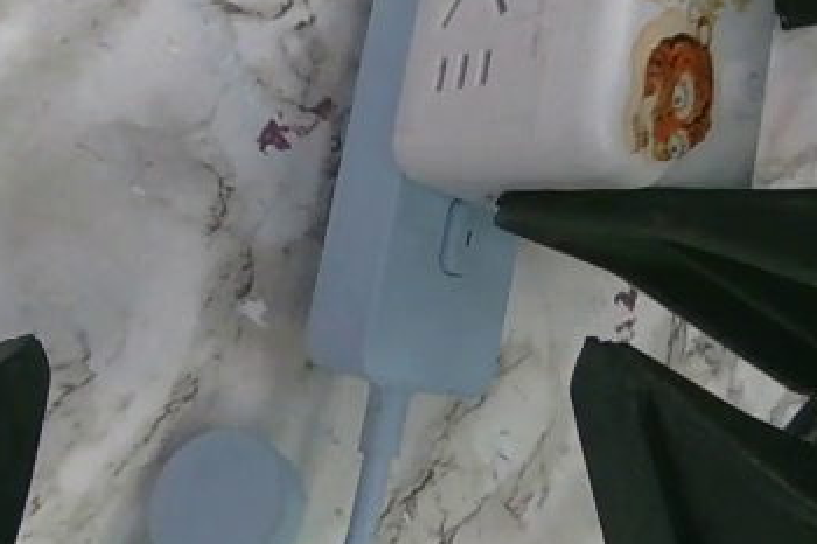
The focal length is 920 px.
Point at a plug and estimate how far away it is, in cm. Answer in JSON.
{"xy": [570, 50], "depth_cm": 16.7}
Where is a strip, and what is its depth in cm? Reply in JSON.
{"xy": [393, 248], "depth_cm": 20.8}
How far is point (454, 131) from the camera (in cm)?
18.8
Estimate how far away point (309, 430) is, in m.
0.25
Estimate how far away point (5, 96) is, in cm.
21.2
